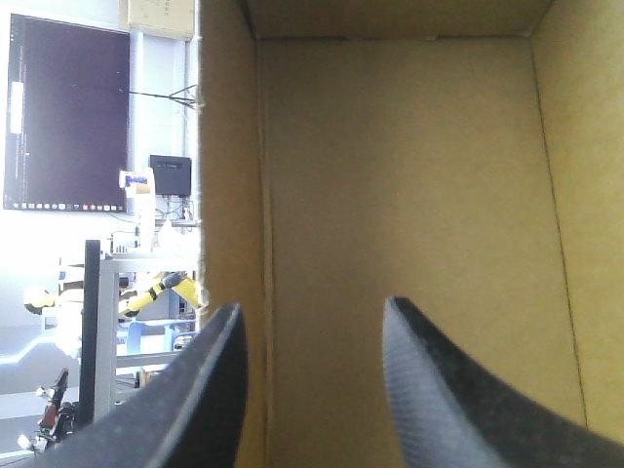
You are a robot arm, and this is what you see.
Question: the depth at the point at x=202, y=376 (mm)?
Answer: Somewhere near 83mm.

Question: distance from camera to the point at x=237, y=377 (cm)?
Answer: About 10.4cm.

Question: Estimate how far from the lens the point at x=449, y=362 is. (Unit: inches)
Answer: Its depth is about 3.4in.

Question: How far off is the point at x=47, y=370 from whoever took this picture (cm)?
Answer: 318.5cm.

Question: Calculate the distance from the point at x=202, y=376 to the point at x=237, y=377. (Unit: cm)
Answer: Looks like 2.3cm.

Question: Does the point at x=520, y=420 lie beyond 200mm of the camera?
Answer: no

